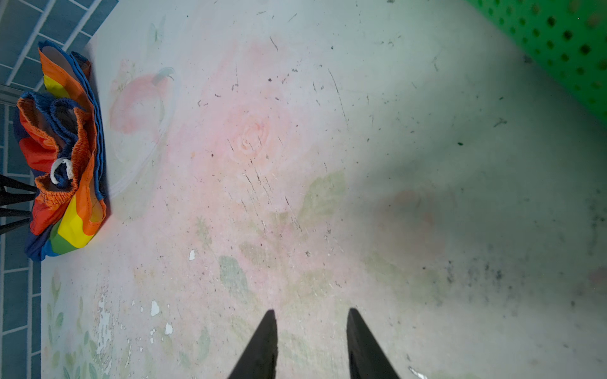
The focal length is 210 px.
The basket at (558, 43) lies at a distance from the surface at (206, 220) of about 27.4 centimetres.
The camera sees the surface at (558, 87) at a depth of 10.8 centimetres.
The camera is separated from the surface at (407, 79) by 14.3 centimetres.
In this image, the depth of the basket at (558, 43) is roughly 9.4 centimetres.
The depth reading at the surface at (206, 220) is 23.1 centimetres.
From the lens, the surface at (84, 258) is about 38.5 centimetres away.
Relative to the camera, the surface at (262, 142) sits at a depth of 19.9 centimetres.
